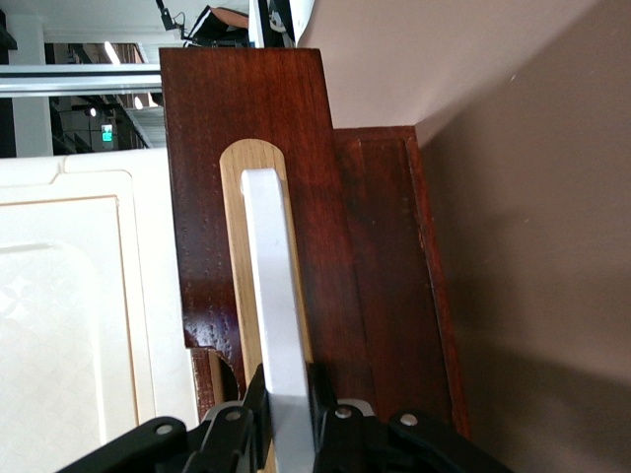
Along the viewing direction, how far away is pixel [280, 153]? (in cm)
Roughly 17.1 centimeters from the viewpoint.
Identify the one closer to the camera: pixel [360, 69] or pixel [402, 252].
The closer one is pixel [402, 252].
From where the camera is, is pixel [287, 409] the more distant one compared to pixel [196, 49]? Write 1 for yes and 0 for no.
0
Farther one, pixel [76, 319] or pixel [282, 59]?
The farther one is pixel [76, 319].
Work out how far pixel [196, 49] is from pixel [360, 69]. (in cm)
Just about 29.5 centimeters.
